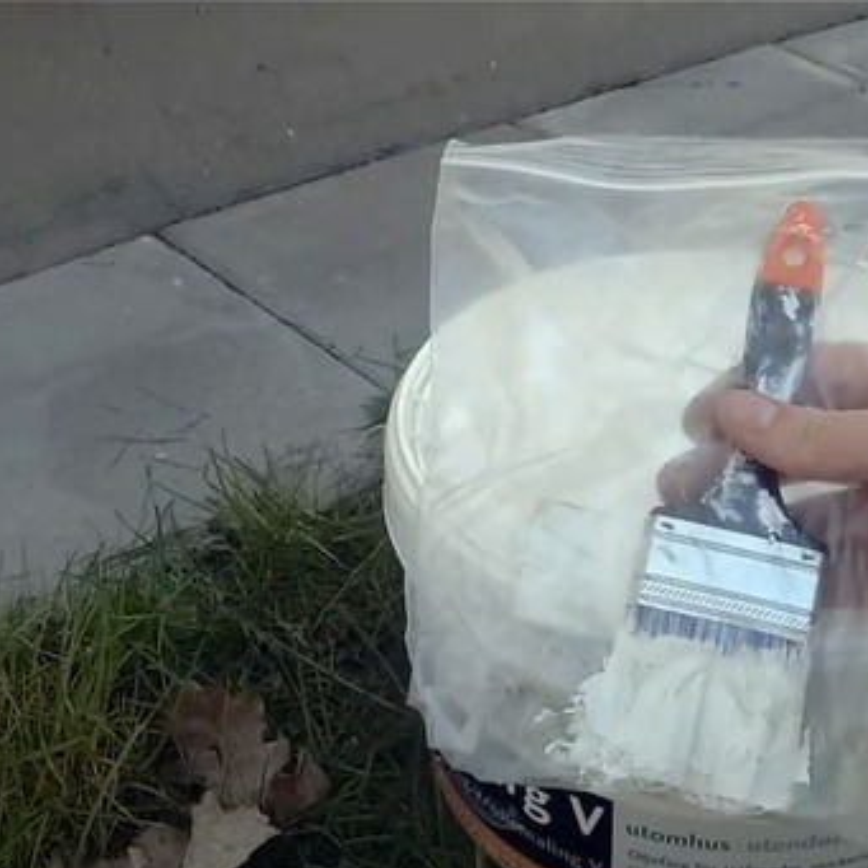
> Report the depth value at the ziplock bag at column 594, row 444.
Around 100.7 cm
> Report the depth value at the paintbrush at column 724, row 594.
Around 94.7 cm
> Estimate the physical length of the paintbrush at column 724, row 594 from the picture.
Around 21.4 cm
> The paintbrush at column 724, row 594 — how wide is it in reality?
Around 6.2 cm
